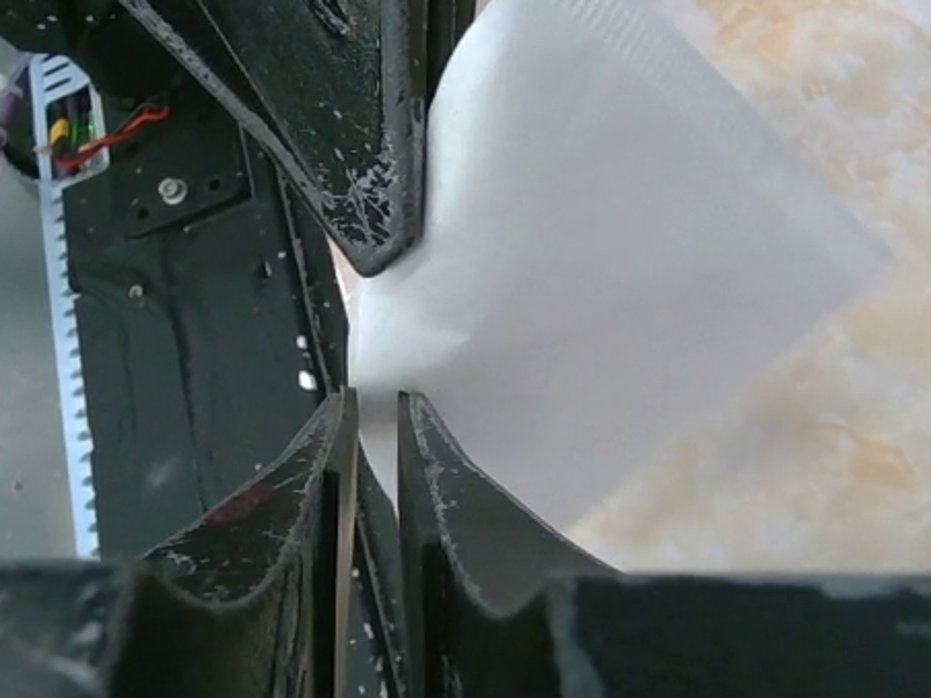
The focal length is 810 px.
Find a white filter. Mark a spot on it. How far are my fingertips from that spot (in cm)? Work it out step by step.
Where the fingertips would meet: pixel (377, 411), depth: about 14.9 cm
White filter: pixel (629, 248), depth: about 13.0 cm
Forward = object depth - fingertip depth = 13.0 - 14.9 = -1.9 cm
Right of the fingertips: about 4.1 cm
Down from the fingertips: about -2.9 cm
Total distance = sqrt(forward^2 + right^2 + down^2) = sqrt((-1.9)^2 + 4.1^2 + (-2.9)^2) = 5.4 cm
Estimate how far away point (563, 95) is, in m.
0.115
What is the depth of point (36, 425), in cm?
38.9
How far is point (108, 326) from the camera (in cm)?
39.3
